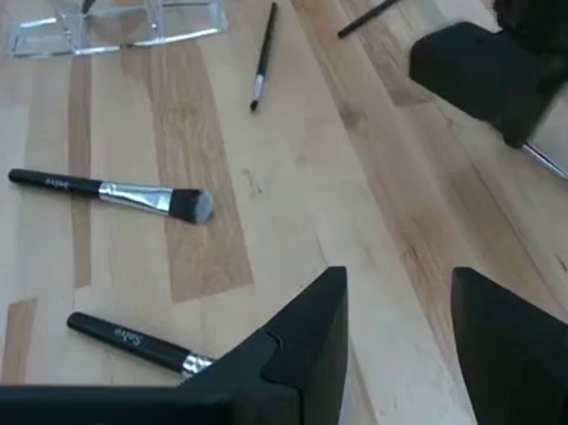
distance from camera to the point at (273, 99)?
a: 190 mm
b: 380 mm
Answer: b: 380 mm
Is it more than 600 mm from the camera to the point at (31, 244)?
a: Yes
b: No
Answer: b: No
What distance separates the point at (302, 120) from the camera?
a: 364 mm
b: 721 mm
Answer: a: 364 mm
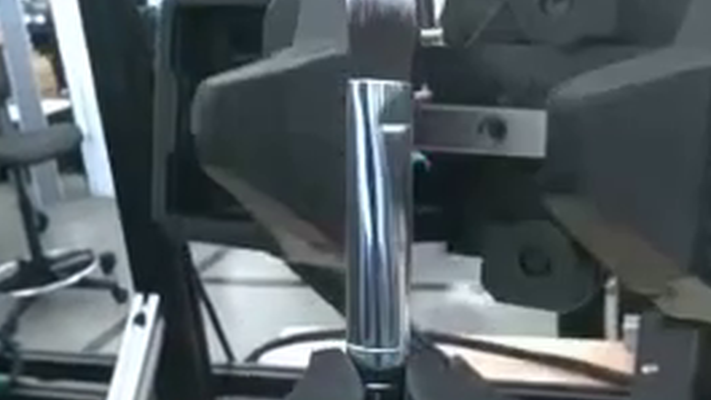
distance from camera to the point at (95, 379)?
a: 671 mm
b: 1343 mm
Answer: a: 671 mm
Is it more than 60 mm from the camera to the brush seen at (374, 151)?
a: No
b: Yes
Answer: b: Yes
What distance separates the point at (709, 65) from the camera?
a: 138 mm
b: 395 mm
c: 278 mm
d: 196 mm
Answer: a: 138 mm
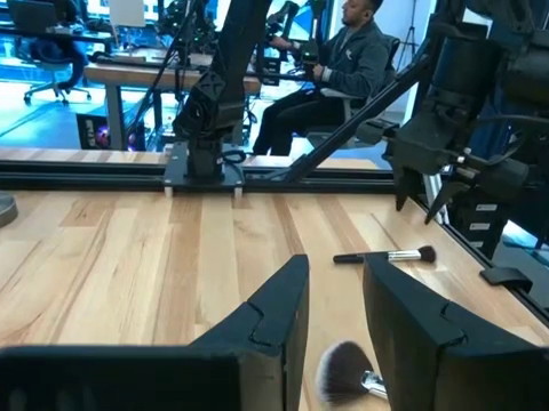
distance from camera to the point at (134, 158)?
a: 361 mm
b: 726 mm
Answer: b: 726 mm
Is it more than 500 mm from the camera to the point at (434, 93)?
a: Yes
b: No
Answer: b: No
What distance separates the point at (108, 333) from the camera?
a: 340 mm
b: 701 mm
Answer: a: 340 mm
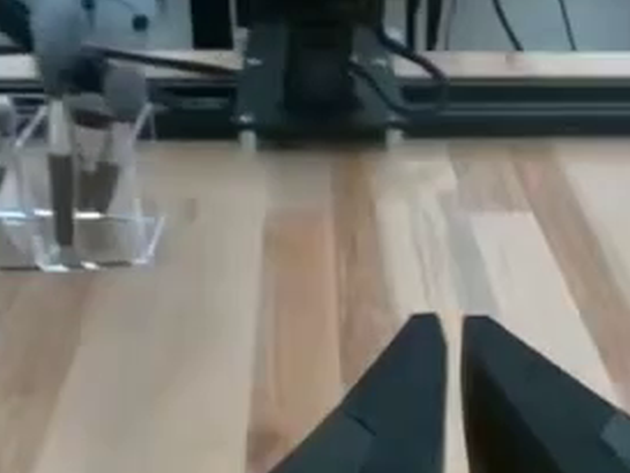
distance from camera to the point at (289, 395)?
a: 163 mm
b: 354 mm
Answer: b: 354 mm
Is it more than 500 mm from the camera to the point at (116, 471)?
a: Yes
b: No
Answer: b: No
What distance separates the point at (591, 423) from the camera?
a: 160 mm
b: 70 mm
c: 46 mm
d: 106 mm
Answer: b: 70 mm
